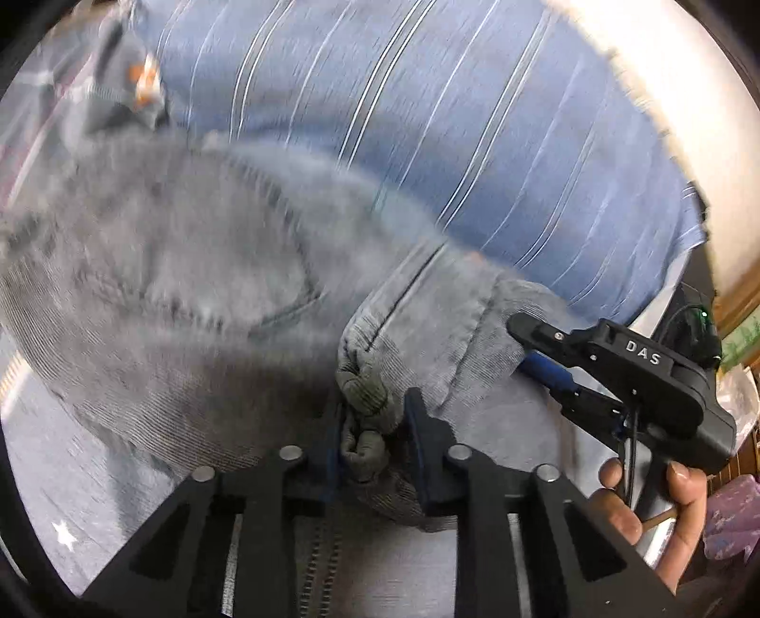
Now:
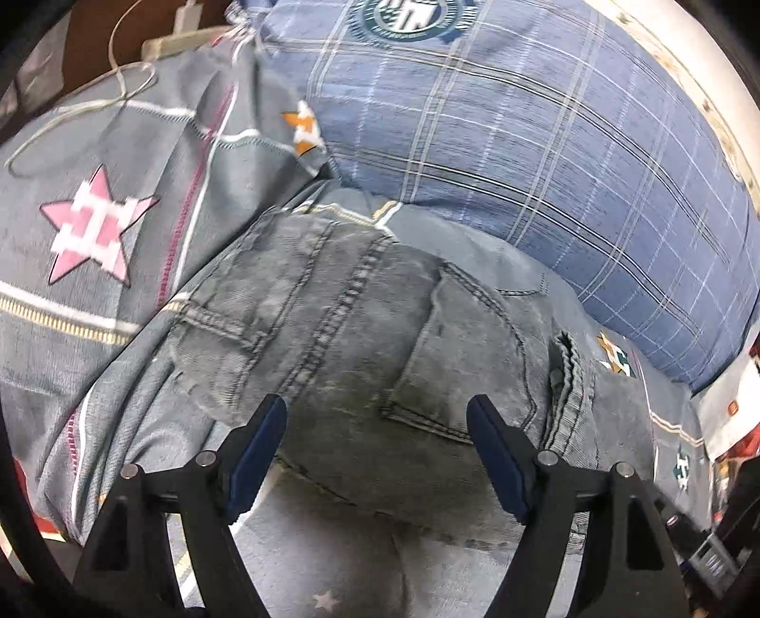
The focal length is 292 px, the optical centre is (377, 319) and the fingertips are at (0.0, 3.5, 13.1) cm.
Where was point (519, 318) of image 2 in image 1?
[311, 201]
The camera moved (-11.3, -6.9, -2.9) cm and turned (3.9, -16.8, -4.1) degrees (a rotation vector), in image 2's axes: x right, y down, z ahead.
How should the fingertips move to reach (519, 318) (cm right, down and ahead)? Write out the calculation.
In image 1: (311, 201)
Lens distortion: too large to triangulate
Depth by eye ~ 23.4 cm
Right of the camera ~ 12.5 cm
Down from the camera ~ -0.1 cm
Offset = (right, down, depth) - fingertips = (12.5, -0.1, 23.4) - (0.0, 3.5, 13.1) = (12.5, -3.6, 10.3) cm
Between the fingers? no
